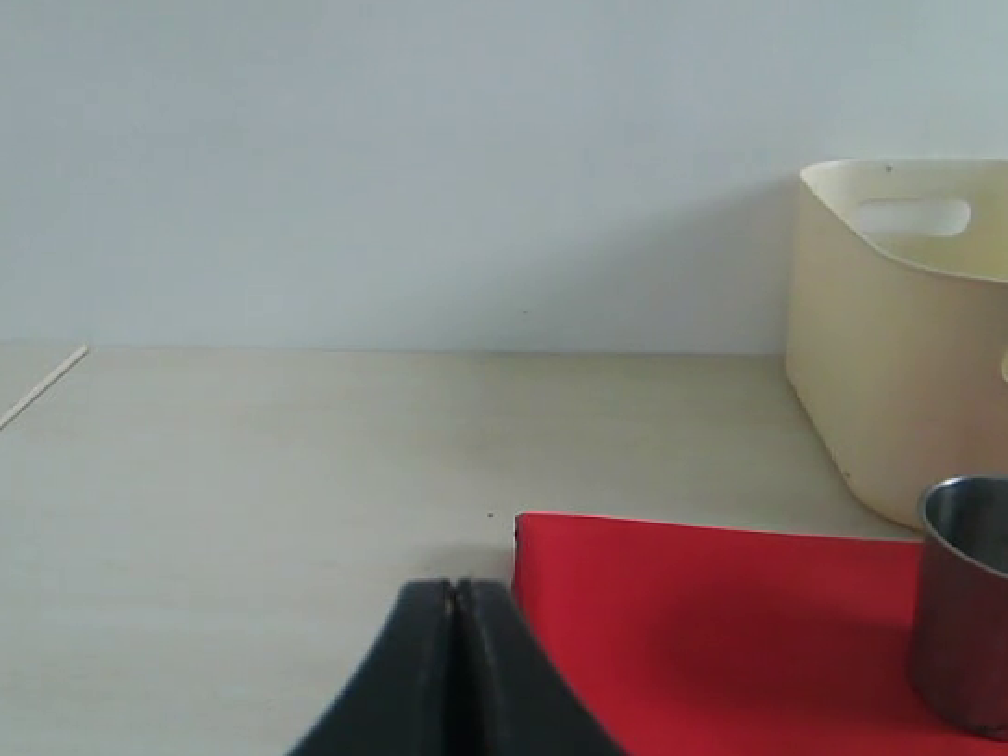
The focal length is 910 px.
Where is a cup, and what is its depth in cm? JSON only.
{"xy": [984, 601], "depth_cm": 33.0}
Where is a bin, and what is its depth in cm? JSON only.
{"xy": [921, 334], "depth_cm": 44.3}
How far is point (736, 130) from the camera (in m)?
0.618
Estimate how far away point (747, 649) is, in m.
0.399
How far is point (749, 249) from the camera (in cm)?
65.3
